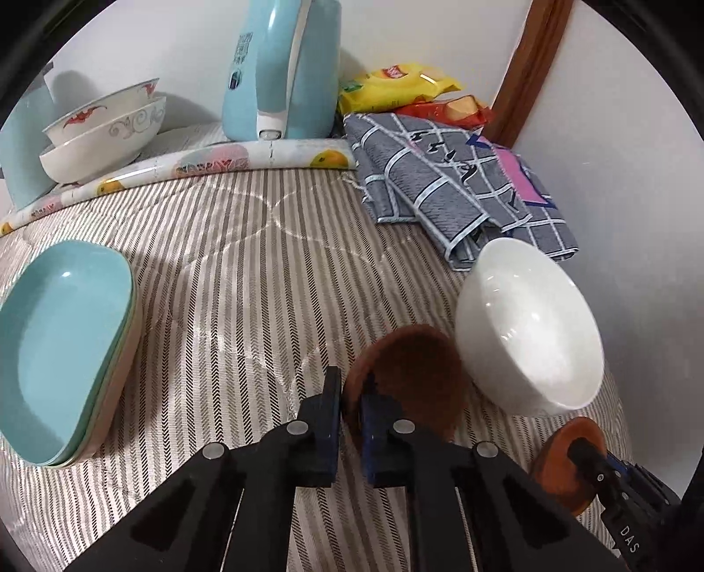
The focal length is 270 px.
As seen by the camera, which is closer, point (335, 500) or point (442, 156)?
point (335, 500)

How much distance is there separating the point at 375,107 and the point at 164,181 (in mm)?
273

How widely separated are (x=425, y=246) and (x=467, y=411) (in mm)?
140

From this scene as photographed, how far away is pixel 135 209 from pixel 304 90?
8.24 inches

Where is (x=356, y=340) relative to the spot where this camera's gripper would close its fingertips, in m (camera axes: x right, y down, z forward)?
(0.005, -0.014, 0.032)

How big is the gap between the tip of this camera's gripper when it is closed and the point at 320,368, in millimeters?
24

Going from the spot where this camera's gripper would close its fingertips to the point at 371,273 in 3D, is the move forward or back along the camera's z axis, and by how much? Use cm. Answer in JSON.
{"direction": "forward", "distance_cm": 6.4}

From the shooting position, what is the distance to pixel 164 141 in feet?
0.877

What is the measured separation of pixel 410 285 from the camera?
196 millimetres

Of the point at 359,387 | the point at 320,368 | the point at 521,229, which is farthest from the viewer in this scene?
the point at 521,229

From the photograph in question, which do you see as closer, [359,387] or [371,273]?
[359,387]

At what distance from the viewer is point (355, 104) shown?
277 mm

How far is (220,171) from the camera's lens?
22.7 centimetres

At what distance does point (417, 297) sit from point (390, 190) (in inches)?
3.90

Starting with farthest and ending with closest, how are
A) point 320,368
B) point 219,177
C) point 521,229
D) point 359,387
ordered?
point 521,229, point 219,177, point 320,368, point 359,387

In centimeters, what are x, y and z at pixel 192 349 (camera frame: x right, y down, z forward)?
(-9.0, 2.5, 13.8)

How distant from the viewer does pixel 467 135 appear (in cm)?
24.1

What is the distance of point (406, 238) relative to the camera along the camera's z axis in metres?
0.228

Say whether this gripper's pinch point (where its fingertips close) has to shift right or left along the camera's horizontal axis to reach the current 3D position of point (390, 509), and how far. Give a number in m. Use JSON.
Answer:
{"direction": "right", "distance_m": 0.023}

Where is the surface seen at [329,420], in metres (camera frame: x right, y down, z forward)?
(-0.006, 0.036, 0.079)

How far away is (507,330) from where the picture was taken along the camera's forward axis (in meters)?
0.168

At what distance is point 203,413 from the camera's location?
12.0cm

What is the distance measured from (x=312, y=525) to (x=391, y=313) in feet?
0.451

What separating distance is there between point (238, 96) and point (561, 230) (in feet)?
1.330

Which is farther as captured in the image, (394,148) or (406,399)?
(394,148)

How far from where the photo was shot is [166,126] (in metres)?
0.290

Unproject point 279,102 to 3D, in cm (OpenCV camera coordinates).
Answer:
(-6.5, -19.4, 19.7)
